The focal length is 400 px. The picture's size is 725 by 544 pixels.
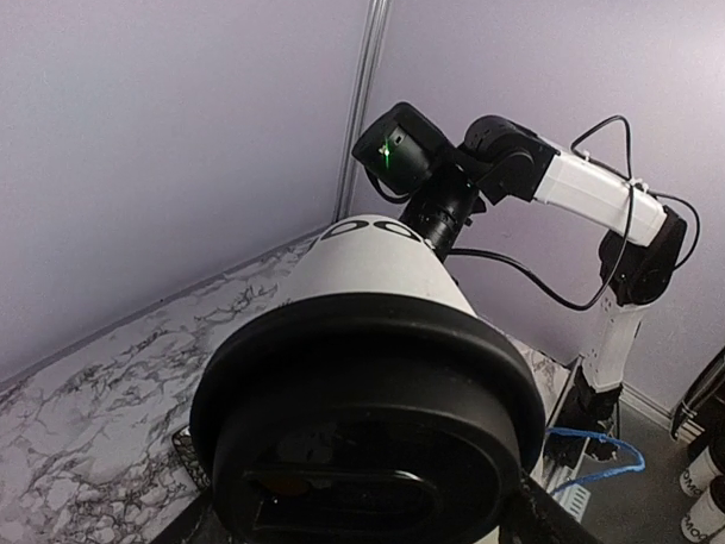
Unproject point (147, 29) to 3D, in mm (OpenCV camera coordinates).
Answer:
(-330, -374, 480)

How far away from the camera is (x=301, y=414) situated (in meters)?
0.062

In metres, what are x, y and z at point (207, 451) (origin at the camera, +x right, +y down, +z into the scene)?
(-0.036, 0.041, 0.082)

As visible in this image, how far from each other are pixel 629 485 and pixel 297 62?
1.041 m

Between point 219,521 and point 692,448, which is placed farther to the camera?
point 692,448

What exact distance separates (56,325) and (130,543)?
411 millimetres

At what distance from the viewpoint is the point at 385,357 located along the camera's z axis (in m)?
0.069

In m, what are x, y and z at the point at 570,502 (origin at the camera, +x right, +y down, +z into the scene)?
(0.337, 0.371, 0.515)

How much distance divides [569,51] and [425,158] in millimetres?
535

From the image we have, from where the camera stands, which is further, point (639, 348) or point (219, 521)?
point (639, 348)

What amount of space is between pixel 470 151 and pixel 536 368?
58.0 centimetres

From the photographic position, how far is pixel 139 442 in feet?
1.626

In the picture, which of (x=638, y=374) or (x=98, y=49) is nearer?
(x=98, y=49)

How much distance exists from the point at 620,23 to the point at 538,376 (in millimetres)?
707

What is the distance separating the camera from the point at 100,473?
0.438m

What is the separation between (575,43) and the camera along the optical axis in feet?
1.955

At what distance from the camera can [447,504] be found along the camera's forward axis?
74 millimetres

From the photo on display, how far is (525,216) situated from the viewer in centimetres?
80.4

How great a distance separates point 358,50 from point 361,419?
96.9 cm

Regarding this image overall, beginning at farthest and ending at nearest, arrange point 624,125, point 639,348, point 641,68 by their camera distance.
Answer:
point 639,348
point 624,125
point 641,68

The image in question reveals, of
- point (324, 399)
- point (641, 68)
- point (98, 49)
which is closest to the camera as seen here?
point (324, 399)

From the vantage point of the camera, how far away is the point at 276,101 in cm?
76.4

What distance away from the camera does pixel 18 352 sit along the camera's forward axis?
523mm
